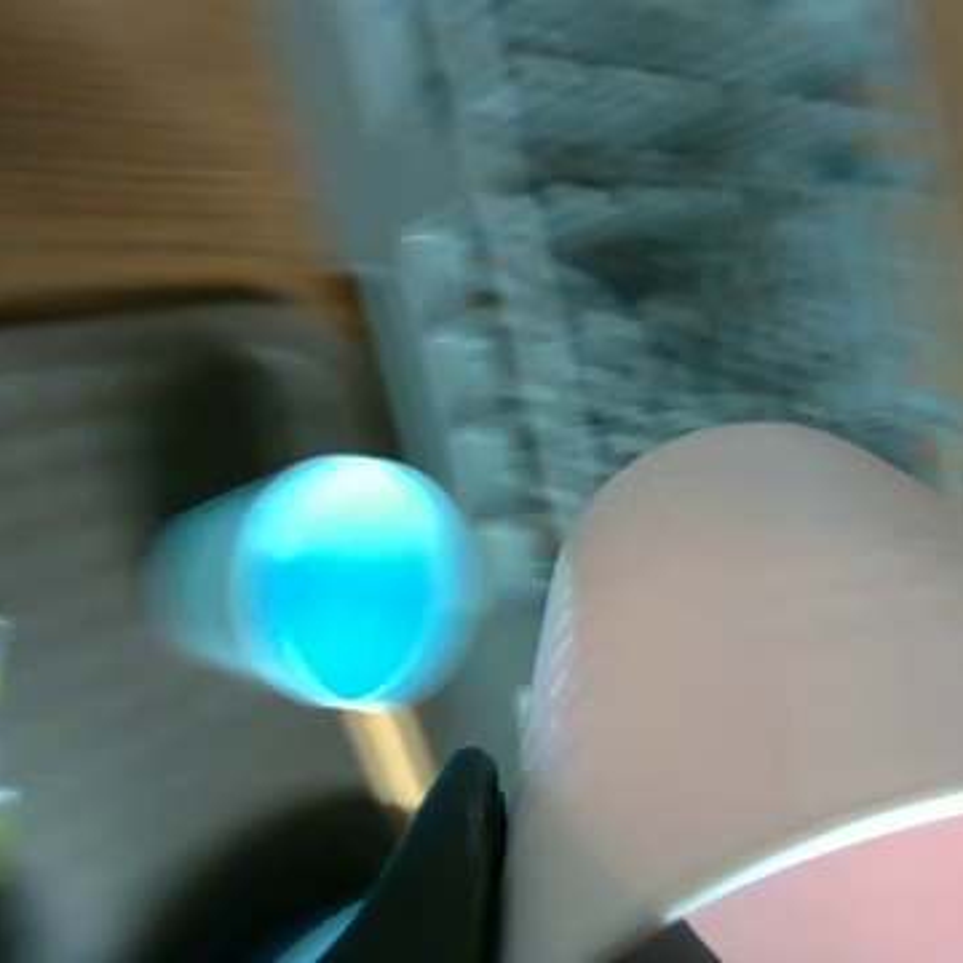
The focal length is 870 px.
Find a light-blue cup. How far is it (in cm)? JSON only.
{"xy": [314, 573], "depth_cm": 29.8}
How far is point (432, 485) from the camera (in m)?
0.358
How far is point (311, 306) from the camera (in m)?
0.368
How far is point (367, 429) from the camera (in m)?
0.376
